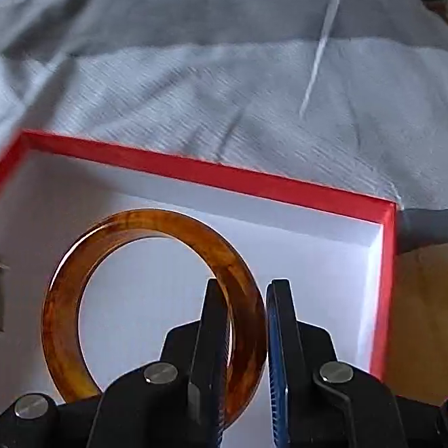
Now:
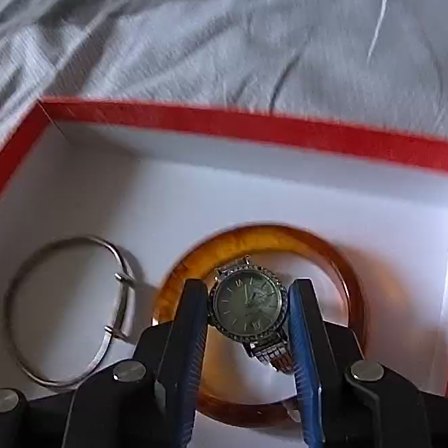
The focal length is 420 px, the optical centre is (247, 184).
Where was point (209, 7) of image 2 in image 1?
[163, 58]
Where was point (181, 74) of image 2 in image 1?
[139, 121]
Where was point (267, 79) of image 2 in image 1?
[214, 131]
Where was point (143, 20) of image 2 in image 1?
[102, 64]
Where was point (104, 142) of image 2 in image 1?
[79, 173]
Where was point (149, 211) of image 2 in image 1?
hidden
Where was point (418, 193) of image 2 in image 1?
[337, 232]
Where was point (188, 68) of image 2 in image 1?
[145, 115]
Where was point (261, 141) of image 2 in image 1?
[215, 188]
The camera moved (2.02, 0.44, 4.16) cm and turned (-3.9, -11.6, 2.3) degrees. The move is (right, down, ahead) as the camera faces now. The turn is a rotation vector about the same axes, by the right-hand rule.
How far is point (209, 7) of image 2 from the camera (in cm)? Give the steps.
In image 1: (163, 58)
Lens distortion: too large to triangulate
Depth ≈ 27.7 cm
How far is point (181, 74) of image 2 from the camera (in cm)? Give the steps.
In image 1: (139, 121)
Lens distortion: small
With the camera's turn undone = (139, 121) rotated by (3.9, 11.6, -2.3) degrees = (223, 96)
Shift in x = 223 − 181 = 42 px
Pixels from centre = 223 − 247 = -24 px
Depth = (focal length × move right − pixels from centre × move ahead) ÷ shift = (420 × 2.02 − (-24) × 4.16) ÷ 42 = (848.4 − (-99.84)) ÷ 42 = 948.24 ÷ 42 = 22.6 cm
